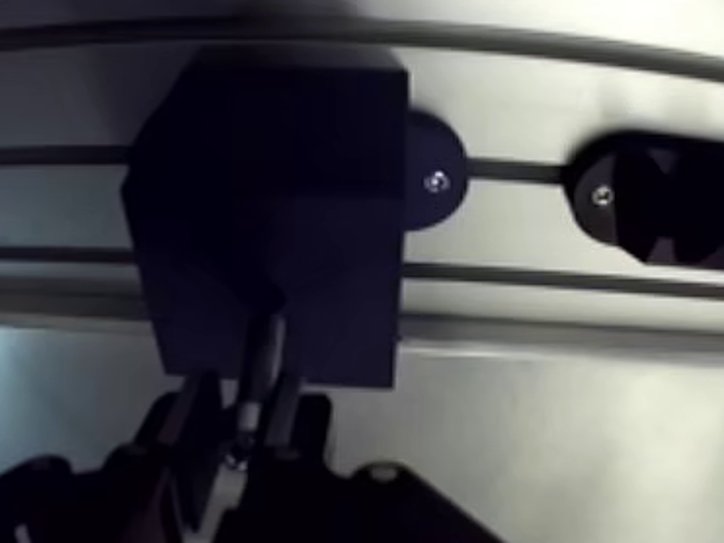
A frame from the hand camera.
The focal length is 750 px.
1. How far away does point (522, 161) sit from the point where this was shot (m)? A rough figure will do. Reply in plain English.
In this image, the depth of point (522, 161) is roughly 0.26 m.
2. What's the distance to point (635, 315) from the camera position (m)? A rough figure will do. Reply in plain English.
Point (635, 315) appears at a camera distance of 0.30 m.
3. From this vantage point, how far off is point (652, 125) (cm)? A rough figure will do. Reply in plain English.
The distance between the lens and point (652, 125) is 24 cm.
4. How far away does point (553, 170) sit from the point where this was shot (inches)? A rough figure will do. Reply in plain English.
The estimated depth of point (553, 170) from the camera is 10 in.
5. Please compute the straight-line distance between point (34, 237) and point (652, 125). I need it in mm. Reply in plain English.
Measured in 3D, the distance from point (34, 237) to point (652, 125) is 245 mm.
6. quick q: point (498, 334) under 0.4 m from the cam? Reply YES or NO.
YES.
